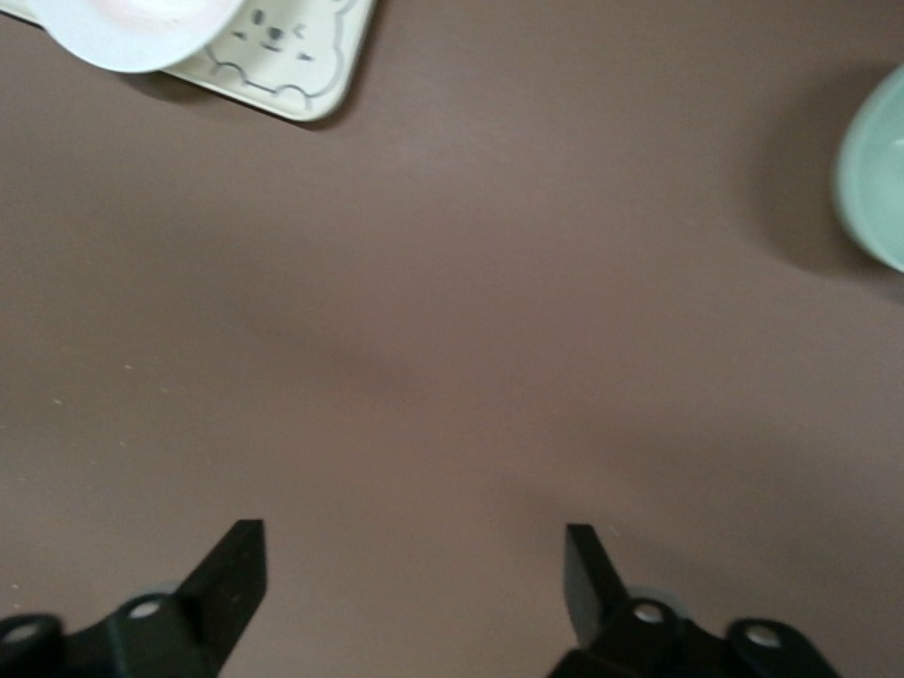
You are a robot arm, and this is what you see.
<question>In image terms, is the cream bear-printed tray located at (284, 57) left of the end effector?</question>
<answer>yes</answer>
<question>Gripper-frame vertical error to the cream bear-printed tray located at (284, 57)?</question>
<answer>up: 23.8 centimeters</answer>
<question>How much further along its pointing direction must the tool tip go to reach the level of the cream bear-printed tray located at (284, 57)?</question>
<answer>approx. 26.2 centimeters</answer>
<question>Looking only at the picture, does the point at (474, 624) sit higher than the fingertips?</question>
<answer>no</answer>
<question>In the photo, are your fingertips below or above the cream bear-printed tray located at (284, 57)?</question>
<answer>below</answer>
